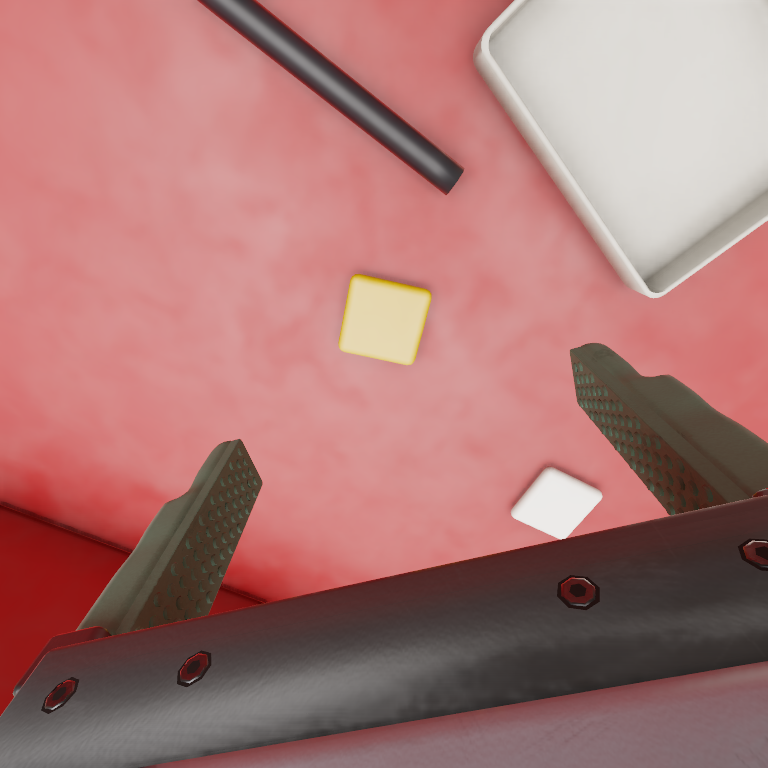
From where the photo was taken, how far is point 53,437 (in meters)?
0.323

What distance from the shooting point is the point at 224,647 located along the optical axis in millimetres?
62

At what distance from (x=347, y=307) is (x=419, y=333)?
0.153 feet

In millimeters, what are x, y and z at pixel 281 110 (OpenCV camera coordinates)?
(-54, -144, 238)

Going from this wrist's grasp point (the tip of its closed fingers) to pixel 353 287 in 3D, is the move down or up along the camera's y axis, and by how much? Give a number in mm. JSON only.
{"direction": "up", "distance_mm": 69}

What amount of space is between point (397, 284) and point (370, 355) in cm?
4.7

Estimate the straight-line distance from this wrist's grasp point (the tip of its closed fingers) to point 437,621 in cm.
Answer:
9.8

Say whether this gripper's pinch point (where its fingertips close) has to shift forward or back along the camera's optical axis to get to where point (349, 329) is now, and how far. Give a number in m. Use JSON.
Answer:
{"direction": "forward", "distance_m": 0.124}

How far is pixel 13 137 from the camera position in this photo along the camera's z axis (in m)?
0.245

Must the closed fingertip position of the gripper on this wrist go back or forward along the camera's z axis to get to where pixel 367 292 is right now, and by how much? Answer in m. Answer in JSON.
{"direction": "forward", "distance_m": 0.115}

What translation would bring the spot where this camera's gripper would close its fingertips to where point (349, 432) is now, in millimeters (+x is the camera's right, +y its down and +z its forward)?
(-31, 22, 166)

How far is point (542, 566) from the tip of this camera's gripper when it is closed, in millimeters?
95

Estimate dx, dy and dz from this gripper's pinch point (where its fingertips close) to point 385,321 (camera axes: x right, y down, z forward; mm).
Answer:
(-6, -50, 122)

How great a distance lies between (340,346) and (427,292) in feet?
0.206

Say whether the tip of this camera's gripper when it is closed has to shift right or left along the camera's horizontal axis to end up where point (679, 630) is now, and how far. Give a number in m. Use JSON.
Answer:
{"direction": "right", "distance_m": 0.023}

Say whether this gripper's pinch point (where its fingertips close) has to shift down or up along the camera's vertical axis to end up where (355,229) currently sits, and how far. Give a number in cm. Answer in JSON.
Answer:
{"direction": "up", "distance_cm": 10.2}

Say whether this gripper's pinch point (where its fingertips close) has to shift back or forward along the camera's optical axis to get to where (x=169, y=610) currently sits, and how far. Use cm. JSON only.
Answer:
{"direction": "back", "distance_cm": 5.2}

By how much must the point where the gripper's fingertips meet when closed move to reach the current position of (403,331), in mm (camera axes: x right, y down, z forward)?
(5, -44, 124)

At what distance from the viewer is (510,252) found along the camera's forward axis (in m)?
0.266

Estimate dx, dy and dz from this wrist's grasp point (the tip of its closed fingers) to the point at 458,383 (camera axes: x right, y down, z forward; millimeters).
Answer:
(42, -13, 149)
